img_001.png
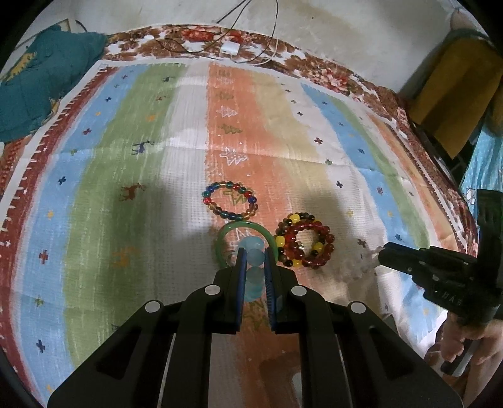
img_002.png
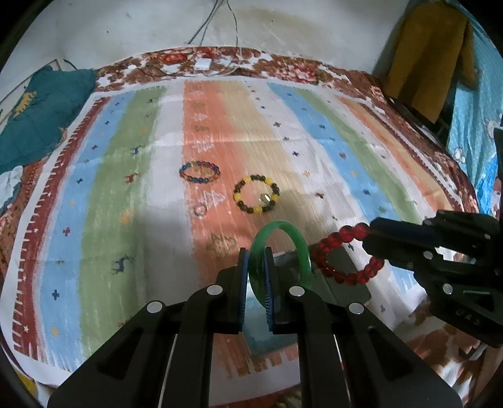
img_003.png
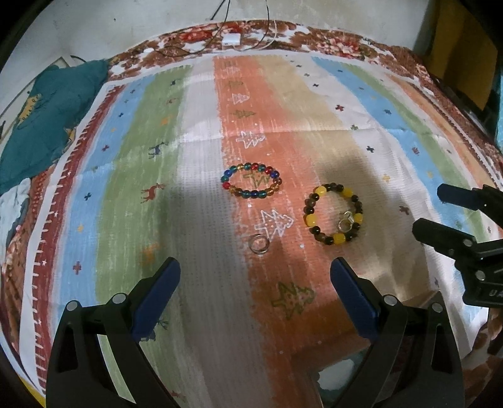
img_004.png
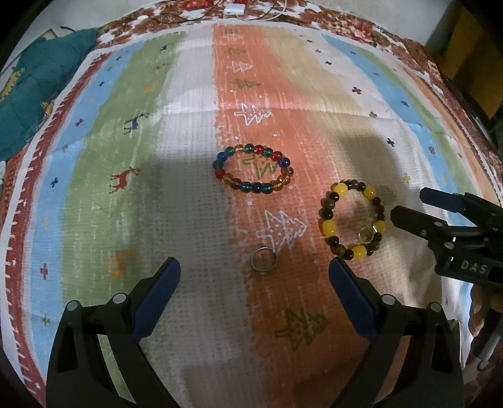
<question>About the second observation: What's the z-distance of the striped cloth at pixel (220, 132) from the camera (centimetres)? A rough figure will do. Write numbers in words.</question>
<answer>forty-one centimetres</answer>
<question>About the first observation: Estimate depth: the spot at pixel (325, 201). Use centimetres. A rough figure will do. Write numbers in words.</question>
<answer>thirty centimetres</answer>
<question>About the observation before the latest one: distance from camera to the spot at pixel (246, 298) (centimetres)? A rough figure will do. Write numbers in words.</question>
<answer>seventeen centimetres</answer>
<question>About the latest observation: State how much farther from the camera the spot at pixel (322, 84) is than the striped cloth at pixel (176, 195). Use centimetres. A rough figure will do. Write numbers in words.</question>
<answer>nine centimetres</answer>
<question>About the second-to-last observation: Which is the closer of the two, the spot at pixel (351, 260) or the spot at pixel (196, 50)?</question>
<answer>the spot at pixel (351, 260)</answer>
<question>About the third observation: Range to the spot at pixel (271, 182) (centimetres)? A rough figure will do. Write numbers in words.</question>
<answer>twenty-three centimetres</answer>
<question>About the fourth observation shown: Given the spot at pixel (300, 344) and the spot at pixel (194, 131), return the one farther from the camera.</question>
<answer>the spot at pixel (194, 131)</answer>
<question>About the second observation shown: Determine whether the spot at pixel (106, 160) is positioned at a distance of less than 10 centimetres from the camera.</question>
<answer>no</answer>
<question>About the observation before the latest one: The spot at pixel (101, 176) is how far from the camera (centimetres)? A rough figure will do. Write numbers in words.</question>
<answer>twenty-four centimetres</answer>
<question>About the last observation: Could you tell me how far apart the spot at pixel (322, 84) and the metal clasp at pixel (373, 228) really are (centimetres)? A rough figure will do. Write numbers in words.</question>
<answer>twenty-four centimetres</answer>
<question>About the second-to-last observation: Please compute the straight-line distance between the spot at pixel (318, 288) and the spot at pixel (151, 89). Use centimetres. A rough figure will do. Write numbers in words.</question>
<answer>fifty-five centimetres</answer>
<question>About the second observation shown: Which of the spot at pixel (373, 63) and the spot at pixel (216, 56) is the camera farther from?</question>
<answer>the spot at pixel (373, 63)</answer>
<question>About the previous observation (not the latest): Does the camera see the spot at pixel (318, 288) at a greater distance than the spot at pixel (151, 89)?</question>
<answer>no</answer>
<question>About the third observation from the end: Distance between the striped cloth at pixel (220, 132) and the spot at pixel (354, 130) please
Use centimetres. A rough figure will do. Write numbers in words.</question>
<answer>forty-five centimetres</answer>
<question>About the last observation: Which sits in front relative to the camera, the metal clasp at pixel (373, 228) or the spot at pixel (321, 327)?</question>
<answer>the spot at pixel (321, 327)</answer>
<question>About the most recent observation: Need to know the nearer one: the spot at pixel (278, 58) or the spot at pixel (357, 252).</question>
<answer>the spot at pixel (357, 252)</answer>
